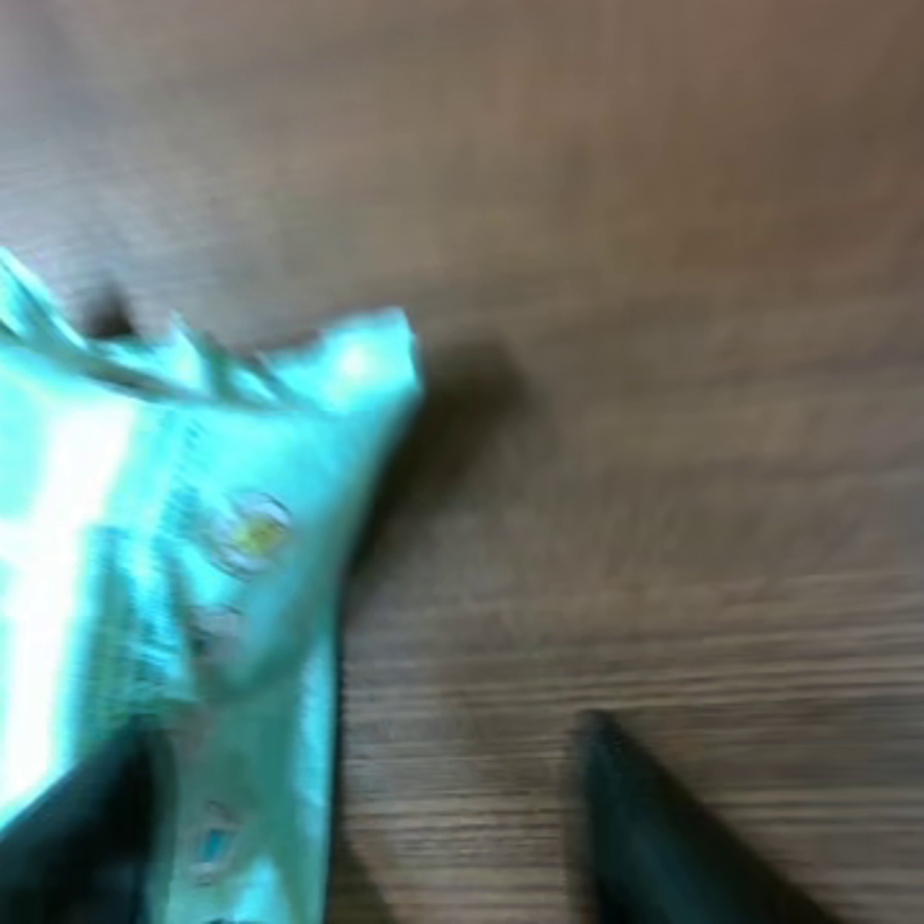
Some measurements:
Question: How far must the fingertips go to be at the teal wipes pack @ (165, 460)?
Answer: 55mm

